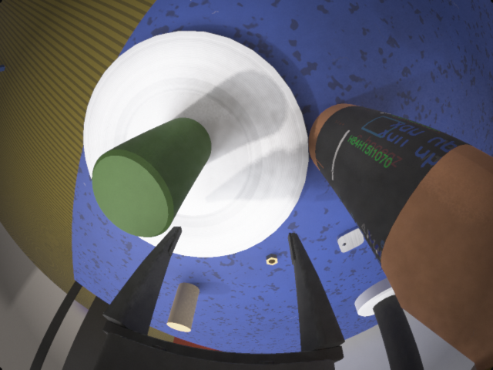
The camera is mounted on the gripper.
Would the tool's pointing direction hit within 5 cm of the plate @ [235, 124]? no
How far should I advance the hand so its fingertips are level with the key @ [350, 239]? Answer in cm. approximately 2.5 cm
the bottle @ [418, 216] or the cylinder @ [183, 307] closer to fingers the bottle
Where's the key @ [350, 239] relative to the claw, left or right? right
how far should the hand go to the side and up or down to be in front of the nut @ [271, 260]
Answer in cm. right 2.9 cm, down 5.8 cm
